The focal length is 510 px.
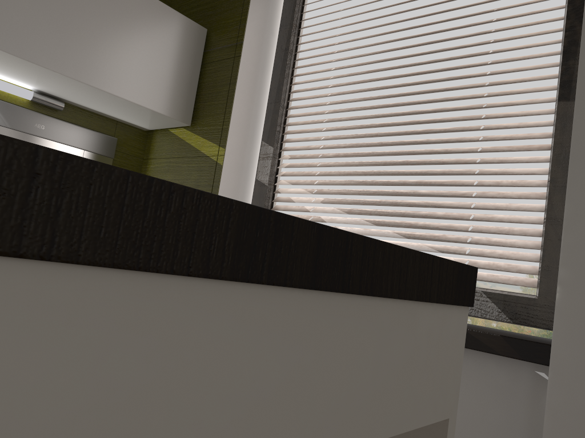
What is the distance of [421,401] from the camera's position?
574 millimetres

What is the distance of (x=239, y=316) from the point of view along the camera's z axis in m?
0.35

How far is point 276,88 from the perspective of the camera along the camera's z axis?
2.11 meters

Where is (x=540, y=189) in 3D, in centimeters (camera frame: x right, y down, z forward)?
(568, -69, 1160)

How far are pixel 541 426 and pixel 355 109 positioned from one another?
1188 mm

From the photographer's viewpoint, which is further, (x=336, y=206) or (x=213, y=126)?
(x=336, y=206)

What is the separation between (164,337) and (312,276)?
0.45 ft

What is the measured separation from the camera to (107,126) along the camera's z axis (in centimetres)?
221

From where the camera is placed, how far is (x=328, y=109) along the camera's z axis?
424 inches

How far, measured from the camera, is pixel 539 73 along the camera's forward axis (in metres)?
11.8

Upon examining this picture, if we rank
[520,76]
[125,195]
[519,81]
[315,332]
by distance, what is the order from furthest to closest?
[520,76]
[519,81]
[315,332]
[125,195]

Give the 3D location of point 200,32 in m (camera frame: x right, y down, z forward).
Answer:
(-0.39, -0.80, 2.16)

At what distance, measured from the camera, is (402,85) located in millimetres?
1758

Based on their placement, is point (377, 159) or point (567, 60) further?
point (377, 159)

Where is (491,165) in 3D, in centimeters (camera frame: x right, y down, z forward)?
(447, -122, 1141)

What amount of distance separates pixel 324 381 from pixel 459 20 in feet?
41.3

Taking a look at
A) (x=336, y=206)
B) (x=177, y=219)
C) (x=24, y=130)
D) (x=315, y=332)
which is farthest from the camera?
(x=336, y=206)

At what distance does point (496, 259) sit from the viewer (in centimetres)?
1127

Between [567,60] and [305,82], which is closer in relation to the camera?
[567,60]

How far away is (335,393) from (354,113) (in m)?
10.8

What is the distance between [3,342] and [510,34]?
43.8ft

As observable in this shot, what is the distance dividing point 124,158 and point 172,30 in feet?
1.99

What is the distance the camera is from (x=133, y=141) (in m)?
2.32
